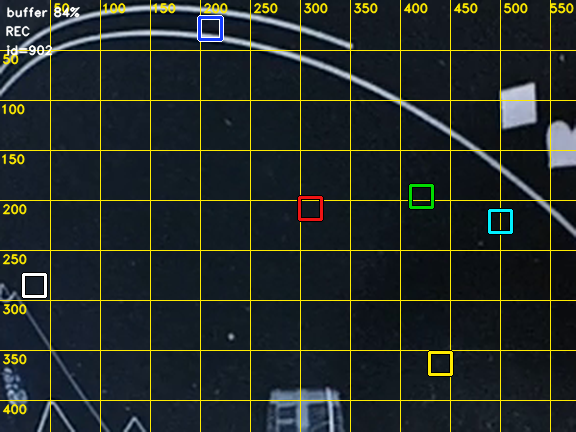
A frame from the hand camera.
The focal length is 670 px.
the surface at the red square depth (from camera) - 5.5 inches.
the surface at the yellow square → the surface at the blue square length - 3.5 inches.
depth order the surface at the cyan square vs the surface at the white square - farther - The surface at the white square.
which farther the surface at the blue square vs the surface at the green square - The surface at the blue square.
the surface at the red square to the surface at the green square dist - 1.0 inches.
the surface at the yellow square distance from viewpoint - 5.0 inches.
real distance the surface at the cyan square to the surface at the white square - 6.5 inches.
